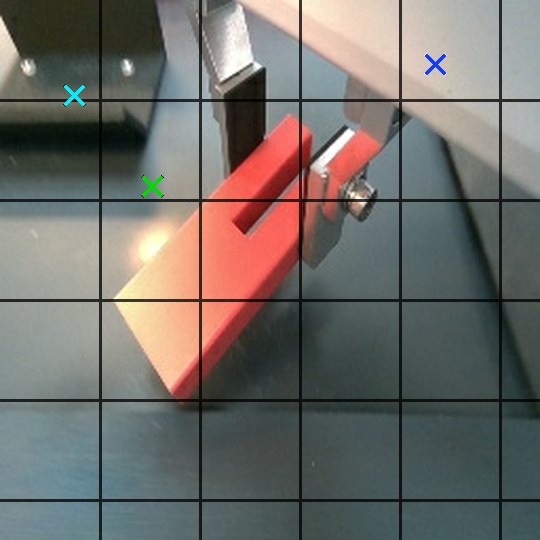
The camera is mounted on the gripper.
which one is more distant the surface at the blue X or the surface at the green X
The surface at the green X.
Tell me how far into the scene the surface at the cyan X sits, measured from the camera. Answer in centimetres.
Roughly 24 cm.
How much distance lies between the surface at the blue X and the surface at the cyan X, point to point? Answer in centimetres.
Roughly 26 cm.
